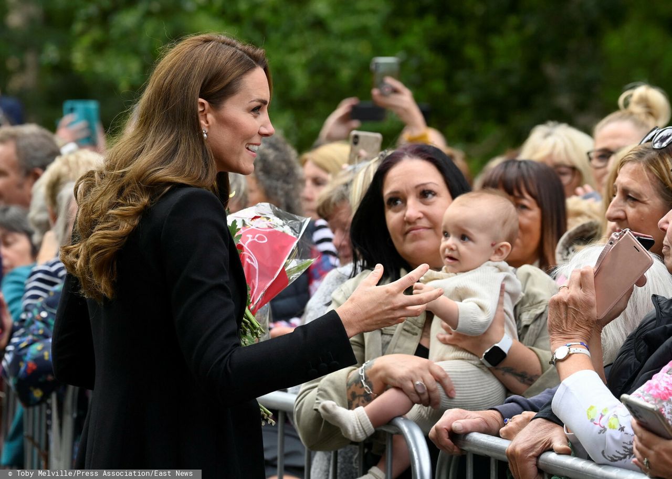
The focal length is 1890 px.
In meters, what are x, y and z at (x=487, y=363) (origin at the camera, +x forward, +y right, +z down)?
(6.90, 0.55, 0.45)

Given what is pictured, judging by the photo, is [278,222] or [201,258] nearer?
[201,258]

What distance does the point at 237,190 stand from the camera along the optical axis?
10937 mm

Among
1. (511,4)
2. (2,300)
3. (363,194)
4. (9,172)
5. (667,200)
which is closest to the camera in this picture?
(667,200)

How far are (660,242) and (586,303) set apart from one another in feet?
3.33

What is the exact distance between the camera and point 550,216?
934 cm

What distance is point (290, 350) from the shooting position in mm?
5195

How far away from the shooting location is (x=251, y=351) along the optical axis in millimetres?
5148

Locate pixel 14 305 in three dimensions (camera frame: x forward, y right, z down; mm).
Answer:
(11930, -2030, 414)

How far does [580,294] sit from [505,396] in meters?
1.51

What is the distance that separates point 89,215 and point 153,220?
0.38 metres

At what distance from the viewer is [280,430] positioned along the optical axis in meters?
7.93

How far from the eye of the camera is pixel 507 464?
6102 millimetres

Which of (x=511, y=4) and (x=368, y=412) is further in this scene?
(x=511, y=4)

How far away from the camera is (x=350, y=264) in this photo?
8.95 metres

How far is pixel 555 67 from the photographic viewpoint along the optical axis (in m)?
27.0

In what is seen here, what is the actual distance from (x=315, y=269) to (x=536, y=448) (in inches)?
234

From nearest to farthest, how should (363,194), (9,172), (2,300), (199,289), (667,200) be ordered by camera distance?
1. (199,289)
2. (667,200)
3. (363,194)
4. (2,300)
5. (9,172)

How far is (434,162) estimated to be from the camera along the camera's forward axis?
8.16 m

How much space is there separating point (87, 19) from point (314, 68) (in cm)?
404

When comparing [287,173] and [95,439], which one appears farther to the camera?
[287,173]

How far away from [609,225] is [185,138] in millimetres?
2461

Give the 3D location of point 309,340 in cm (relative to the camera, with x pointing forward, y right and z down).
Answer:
(525, -7, 28)
